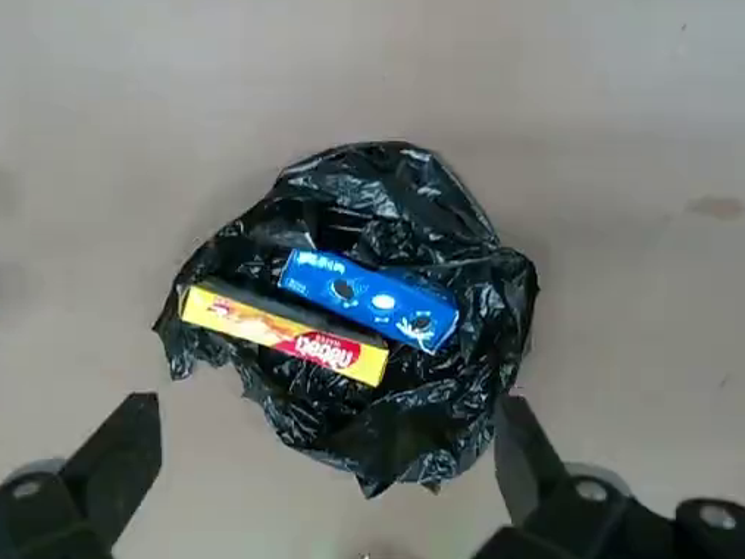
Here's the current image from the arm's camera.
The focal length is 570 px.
If the gripper moved straight forward, would it pass the shiny black bag seen at [382, 205] at a distance of at most 18 millimeters? Yes or no?

no

From the yellow-and-red packet seen at [353, 355], which vertical direction in the image leads to the shiny black bag seen at [382, 205]? Say up or down.

up

